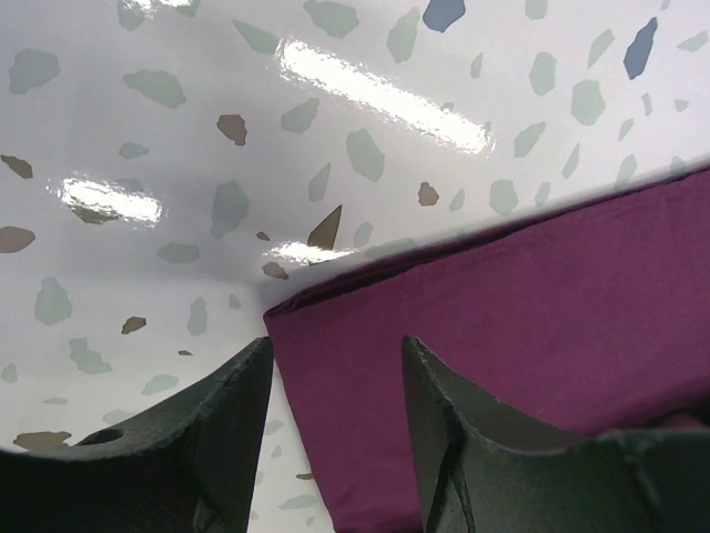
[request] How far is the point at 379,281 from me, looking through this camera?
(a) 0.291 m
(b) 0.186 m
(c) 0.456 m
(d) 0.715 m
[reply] (b) 0.186 m
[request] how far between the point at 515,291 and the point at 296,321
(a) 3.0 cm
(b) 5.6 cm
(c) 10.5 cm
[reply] (c) 10.5 cm
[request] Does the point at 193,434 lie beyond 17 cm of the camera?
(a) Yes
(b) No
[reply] (b) No
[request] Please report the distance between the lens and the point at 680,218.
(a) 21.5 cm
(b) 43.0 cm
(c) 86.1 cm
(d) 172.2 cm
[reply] (a) 21.5 cm
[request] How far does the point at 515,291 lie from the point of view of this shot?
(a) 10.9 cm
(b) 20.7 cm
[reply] (b) 20.7 cm
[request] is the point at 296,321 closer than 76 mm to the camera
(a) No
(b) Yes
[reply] (a) No
